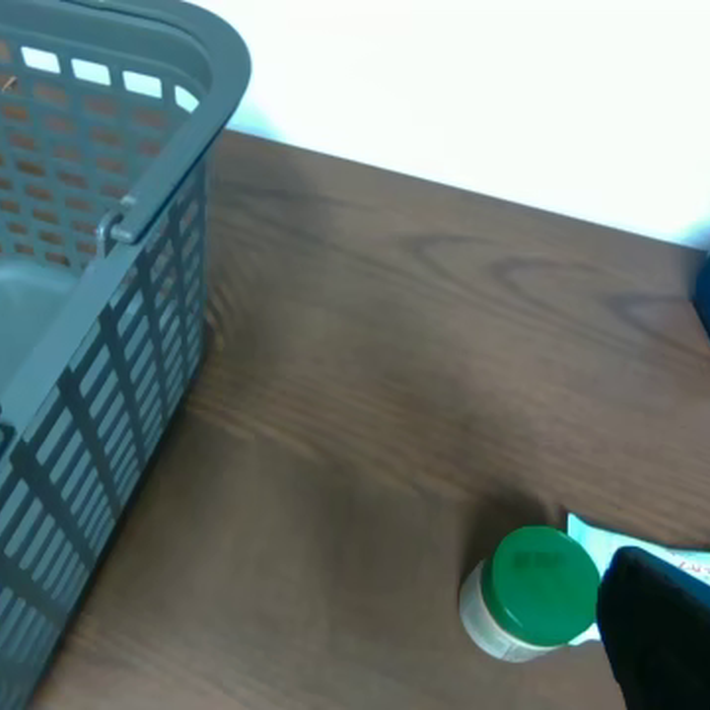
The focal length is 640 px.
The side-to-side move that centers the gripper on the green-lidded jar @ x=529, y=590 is 14.0 cm to the right.
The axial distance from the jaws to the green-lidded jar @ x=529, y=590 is 20.4 cm.
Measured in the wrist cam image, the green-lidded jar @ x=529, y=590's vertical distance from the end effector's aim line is 21.6 cm down.
